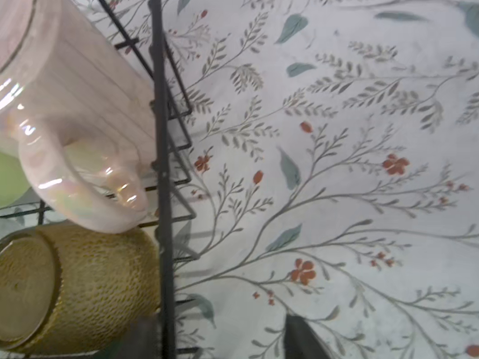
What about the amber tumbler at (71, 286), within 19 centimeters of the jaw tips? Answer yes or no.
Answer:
yes
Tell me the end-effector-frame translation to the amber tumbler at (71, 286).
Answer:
left: 7.0 centimeters, down: 2.4 centimeters, forward: 3.9 centimeters
